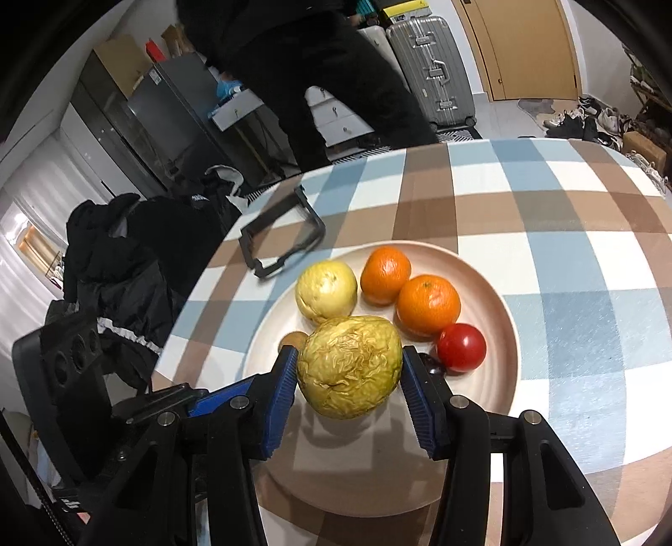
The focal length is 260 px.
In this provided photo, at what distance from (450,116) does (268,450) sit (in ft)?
5.83

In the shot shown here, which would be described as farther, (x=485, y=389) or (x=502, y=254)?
(x=502, y=254)

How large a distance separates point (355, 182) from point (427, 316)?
28.0cm

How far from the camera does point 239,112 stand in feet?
5.03

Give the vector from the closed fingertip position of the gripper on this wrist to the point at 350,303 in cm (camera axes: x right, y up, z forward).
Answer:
(0.1, 2.6, 8.1)

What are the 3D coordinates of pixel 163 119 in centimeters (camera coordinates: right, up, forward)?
(-170.5, 157.8, 150.6)

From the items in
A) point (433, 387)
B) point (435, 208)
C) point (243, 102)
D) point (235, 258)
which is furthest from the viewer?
point (243, 102)

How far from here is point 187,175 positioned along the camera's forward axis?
6.586ft

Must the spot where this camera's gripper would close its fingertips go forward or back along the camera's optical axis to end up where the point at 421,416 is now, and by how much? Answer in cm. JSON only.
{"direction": "back", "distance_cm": 5.0}

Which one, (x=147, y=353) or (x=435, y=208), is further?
(x=147, y=353)

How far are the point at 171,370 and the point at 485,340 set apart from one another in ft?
1.28

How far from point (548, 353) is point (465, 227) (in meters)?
0.15

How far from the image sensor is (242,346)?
26.5 cm

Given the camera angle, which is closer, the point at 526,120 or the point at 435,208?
the point at 435,208

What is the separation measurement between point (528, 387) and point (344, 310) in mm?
153

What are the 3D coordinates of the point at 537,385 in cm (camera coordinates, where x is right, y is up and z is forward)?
(12.8, -6.4, 13.2)

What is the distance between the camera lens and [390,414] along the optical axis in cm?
16.2

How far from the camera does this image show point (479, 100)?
1.57 metres

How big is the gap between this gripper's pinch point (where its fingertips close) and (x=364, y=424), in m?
0.07

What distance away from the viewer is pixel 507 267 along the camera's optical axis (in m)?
0.19

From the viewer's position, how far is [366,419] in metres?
0.17

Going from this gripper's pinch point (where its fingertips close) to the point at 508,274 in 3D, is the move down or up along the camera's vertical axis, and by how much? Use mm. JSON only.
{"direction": "up", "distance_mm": 51}

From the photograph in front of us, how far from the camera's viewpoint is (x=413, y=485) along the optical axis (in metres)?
0.12

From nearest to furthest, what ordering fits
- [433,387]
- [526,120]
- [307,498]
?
[433,387] → [307,498] → [526,120]

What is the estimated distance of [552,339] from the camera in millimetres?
143

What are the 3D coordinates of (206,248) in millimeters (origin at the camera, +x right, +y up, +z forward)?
(-431, 128, 688)

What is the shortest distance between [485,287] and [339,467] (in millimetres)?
163
